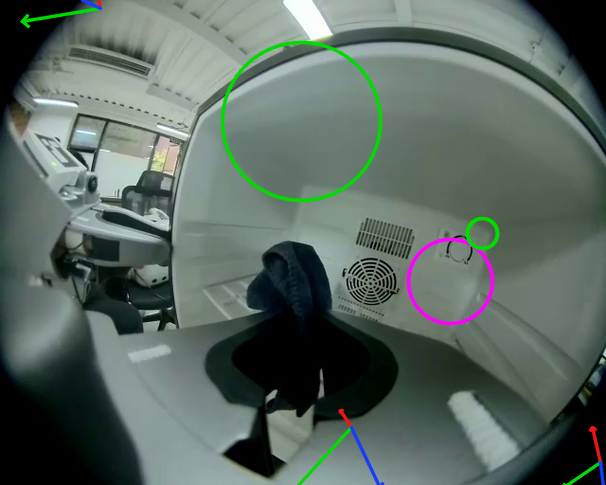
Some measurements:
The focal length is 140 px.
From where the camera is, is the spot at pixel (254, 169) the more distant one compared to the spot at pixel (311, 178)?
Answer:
no
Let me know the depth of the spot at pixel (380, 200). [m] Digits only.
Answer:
0.211
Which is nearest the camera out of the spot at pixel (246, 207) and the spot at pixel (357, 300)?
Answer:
spot at pixel (246, 207)
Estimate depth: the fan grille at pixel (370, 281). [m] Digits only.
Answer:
0.213
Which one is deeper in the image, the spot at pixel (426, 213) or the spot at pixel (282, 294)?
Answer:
spot at pixel (426, 213)
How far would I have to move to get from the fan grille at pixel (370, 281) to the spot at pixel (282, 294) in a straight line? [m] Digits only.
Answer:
0.167
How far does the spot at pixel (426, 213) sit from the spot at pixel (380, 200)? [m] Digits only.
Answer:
0.076
